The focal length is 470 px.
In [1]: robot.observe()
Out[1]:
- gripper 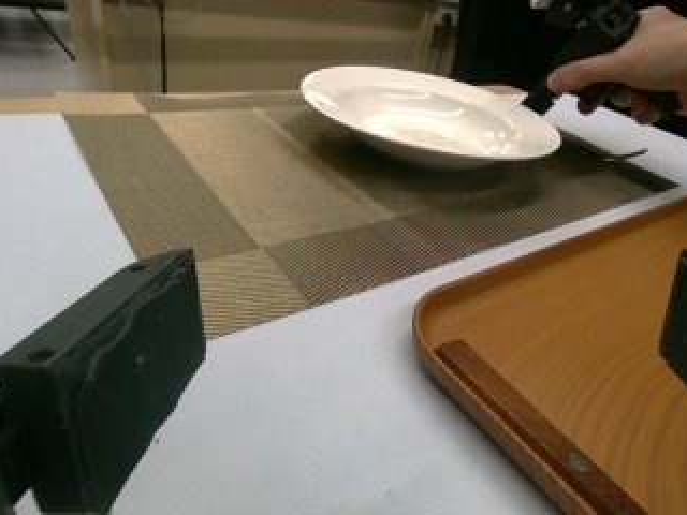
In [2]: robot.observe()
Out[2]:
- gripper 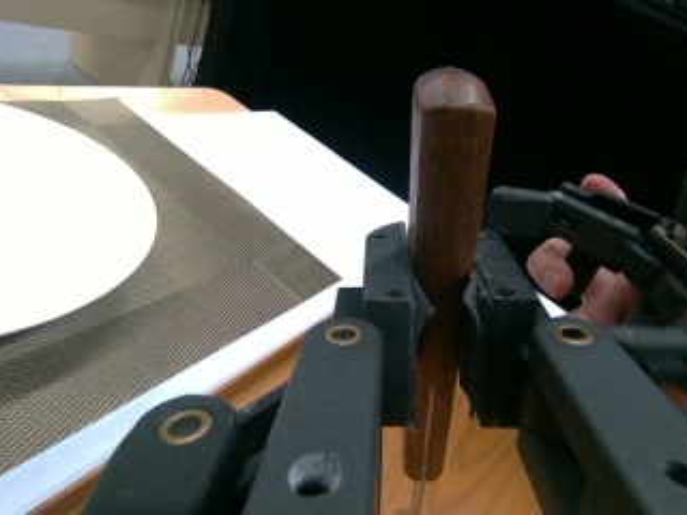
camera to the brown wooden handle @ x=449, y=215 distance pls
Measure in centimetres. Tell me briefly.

8.1 cm.

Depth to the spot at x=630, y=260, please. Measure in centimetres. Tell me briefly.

I'd say 21.7 cm.

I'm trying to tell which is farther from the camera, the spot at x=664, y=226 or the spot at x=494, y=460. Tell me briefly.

The spot at x=494, y=460, I'd say.

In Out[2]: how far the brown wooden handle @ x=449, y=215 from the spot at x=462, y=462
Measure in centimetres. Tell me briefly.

It's about 23.9 cm.

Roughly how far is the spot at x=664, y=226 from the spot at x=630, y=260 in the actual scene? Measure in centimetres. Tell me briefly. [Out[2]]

Around 3.0 cm, point to point.

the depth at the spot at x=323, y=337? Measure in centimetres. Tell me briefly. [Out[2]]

Its depth is about 7.2 cm.

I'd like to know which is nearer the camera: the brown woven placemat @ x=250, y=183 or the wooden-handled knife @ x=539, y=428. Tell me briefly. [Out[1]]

The wooden-handled knife is closest.

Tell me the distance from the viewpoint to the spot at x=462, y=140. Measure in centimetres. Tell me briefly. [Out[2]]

7.4 cm.

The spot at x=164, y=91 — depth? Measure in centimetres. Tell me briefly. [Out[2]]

Estimated at 57.6 cm.

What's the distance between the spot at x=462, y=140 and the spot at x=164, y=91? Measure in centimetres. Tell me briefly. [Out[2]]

The distance is about 58.2 cm.

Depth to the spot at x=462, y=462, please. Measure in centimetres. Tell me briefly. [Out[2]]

Somewhere near 27.4 cm.

